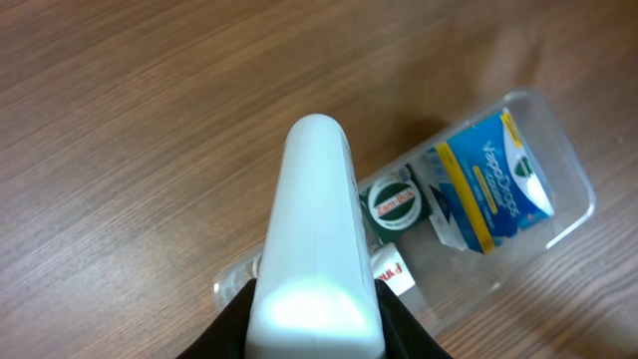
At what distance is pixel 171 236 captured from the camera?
0.318 metres

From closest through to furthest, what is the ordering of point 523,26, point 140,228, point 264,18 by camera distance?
point 140,228 < point 264,18 < point 523,26

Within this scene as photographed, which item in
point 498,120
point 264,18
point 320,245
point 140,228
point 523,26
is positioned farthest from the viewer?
point 523,26

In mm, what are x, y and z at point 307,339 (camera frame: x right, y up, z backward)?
(-3, -33, -66)

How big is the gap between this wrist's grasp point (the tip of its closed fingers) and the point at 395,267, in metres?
0.239

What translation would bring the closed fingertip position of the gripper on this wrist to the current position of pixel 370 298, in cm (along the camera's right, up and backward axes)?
(1.2, 0.7, 2.2)

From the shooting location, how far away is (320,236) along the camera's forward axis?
0.083 meters

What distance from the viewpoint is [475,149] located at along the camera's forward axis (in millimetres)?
286

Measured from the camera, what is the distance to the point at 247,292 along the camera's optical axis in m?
0.081

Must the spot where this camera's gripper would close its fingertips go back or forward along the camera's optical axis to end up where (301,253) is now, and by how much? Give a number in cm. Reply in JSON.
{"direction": "back", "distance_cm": 1.8}

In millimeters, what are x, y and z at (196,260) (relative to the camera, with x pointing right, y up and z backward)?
(-123, -80, -320)

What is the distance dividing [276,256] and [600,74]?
0.515 meters

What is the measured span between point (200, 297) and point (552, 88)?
472 millimetres

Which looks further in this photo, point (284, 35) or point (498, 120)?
point (284, 35)

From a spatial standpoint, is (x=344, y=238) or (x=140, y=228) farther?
(x=140, y=228)

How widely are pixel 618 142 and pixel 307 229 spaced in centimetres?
50.3

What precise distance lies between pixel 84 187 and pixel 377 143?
29.7 centimetres

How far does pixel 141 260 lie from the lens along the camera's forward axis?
31.2 cm

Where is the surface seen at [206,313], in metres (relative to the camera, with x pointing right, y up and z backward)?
(-0.113, -0.132, -0.319)

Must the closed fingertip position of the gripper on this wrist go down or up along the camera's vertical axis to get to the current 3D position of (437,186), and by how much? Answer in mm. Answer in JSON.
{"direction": "up", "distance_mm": 27}

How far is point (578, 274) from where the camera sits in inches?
15.32

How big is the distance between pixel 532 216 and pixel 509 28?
24.2cm

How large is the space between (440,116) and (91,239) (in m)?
0.384

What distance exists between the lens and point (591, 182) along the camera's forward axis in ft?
1.304

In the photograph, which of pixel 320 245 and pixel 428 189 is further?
pixel 428 189

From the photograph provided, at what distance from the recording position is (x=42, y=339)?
296mm

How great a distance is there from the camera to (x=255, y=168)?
0.334 metres
